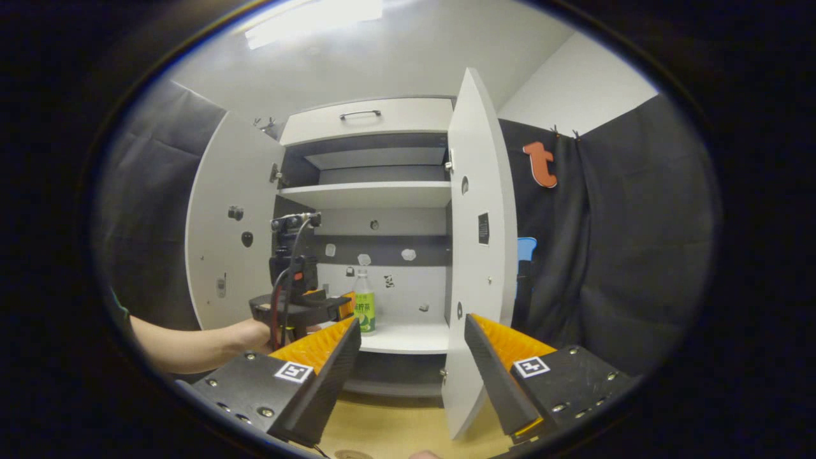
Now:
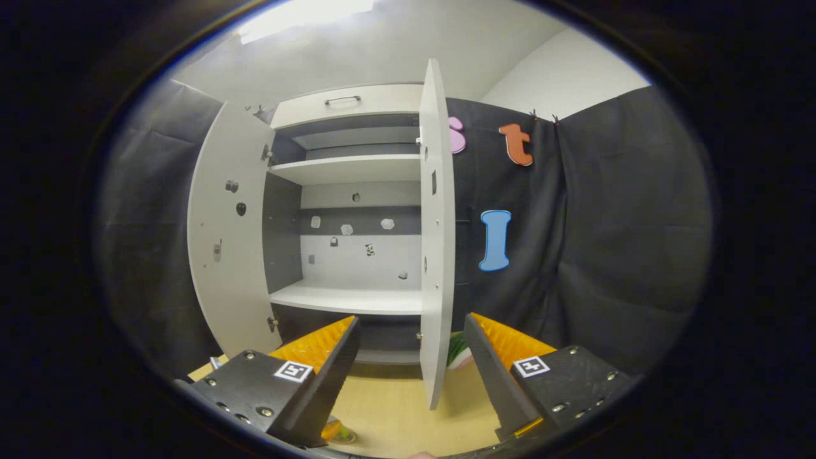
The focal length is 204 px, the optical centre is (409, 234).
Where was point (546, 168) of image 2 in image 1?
[570, 189]
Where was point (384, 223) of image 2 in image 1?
[404, 254]
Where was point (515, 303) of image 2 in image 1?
[537, 328]
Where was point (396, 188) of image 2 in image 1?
[418, 216]
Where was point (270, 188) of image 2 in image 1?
[280, 212]
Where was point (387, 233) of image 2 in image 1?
[408, 264]
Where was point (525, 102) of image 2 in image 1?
[542, 117]
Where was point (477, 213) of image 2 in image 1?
hidden
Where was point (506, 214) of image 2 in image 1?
[532, 241]
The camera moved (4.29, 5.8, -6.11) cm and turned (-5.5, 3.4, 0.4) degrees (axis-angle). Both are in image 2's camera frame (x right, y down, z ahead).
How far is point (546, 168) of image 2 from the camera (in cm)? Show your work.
In image 1: (570, 189)
Lens distortion: too large to triangulate
Estimated depth ≈ 91.2 cm
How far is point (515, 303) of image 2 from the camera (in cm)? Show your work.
In image 1: (537, 328)
Lens distortion: too large to triangulate
Estimated depth ≈ 97.4 cm
